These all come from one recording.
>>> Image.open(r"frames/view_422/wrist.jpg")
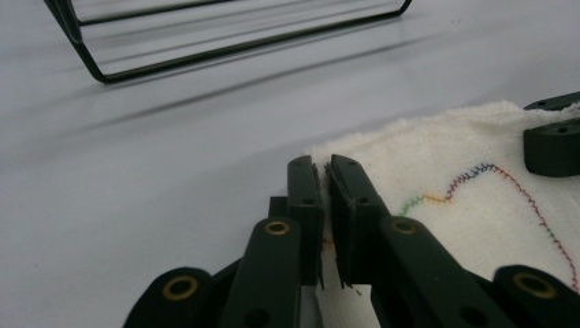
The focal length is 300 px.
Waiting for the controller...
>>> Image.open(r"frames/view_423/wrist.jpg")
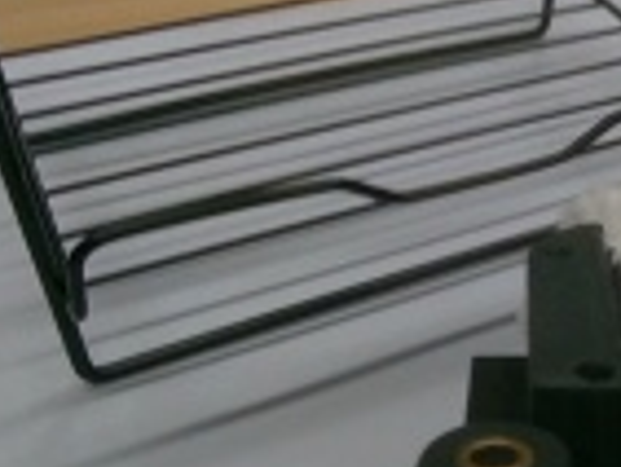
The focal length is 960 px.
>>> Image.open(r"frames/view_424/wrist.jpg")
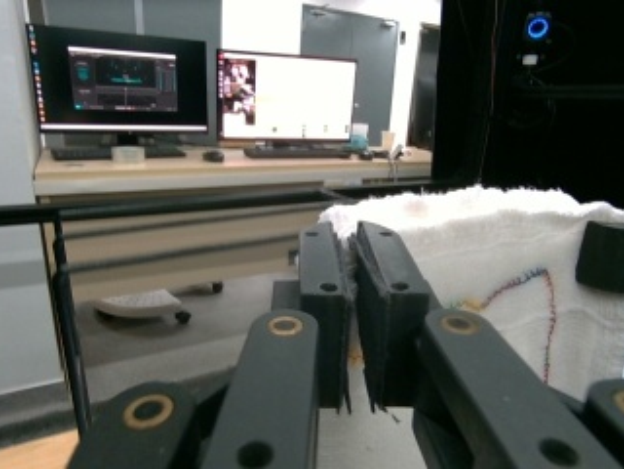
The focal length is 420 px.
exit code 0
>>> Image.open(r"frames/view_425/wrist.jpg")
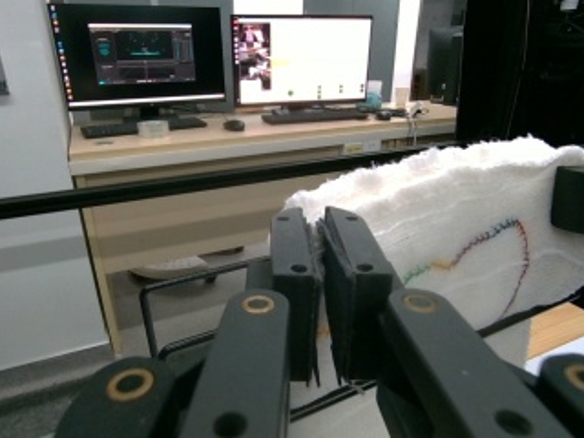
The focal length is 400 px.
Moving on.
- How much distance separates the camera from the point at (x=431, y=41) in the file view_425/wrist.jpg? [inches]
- Roughly 92.0 in.
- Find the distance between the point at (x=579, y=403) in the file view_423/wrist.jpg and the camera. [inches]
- Roughly 3.0 in.
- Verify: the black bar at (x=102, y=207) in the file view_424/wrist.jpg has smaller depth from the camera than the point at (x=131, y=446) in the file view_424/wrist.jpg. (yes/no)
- No.
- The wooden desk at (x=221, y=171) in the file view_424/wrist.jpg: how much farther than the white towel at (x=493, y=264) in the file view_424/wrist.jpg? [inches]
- Roughly 48.7 in.
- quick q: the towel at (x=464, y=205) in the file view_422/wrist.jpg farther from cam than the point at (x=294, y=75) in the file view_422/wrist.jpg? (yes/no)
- No.
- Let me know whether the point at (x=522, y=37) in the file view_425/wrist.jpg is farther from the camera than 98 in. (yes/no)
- No.
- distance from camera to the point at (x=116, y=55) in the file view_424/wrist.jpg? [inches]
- Roughly 58.9 in.
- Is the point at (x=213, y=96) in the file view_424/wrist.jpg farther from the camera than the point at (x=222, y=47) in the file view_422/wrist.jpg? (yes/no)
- Yes.
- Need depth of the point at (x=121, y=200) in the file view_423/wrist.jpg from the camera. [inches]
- Roughly 12.1 in.
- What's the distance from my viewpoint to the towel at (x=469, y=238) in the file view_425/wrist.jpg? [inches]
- Roughly 5.3 in.
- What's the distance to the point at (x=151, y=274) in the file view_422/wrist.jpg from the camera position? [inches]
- Roughly 4.3 in.
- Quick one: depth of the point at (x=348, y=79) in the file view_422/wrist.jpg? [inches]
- Roughly 6.8 in.
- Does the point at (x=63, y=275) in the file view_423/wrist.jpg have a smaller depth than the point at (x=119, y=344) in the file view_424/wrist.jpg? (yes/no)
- Yes.
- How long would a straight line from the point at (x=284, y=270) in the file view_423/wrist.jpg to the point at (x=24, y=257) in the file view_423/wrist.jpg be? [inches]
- Roughly 2.8 in.
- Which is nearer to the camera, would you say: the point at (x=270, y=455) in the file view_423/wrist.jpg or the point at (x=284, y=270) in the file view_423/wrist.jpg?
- The point at (x=270, y=455) in the file view_423/wrist.jpg.
